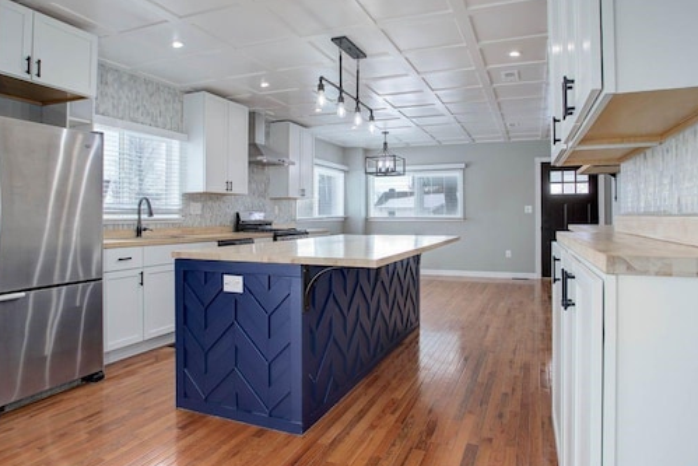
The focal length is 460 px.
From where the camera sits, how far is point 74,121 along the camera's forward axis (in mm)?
3285

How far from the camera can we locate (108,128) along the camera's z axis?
3973mm

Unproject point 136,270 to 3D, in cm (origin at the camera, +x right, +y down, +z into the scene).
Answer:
(-166, 29, 355)

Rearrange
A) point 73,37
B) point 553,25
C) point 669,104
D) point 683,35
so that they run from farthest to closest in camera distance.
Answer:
1. point 73,37
2. point 553,25
3. point 669,104
4. point 683,35

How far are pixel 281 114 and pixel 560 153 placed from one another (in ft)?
13.7

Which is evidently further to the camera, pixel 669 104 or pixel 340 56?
pixel 340 56

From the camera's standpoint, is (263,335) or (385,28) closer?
(263,335)

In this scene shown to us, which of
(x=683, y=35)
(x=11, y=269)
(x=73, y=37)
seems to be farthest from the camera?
(x=73, y=37)

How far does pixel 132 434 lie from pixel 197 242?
2103 mm

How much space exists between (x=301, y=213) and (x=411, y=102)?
2.92 m

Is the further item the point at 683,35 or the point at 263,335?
the point at 263,335

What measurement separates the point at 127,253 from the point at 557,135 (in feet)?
9.97

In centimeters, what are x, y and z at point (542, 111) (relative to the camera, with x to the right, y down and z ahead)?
(238, -150, 562)

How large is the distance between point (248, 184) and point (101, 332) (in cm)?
289

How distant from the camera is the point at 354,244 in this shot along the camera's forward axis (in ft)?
10.4

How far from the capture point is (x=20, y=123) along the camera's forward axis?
2.53 metres

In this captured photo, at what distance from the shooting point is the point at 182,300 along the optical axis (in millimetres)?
2571

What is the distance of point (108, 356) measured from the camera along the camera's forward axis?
3411 mm

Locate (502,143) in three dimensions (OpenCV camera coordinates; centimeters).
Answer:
(265, -155, 787)

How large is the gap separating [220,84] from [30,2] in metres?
1.86

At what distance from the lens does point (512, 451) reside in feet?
6.98

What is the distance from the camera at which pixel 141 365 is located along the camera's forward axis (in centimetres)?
338

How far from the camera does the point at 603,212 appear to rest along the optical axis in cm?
582
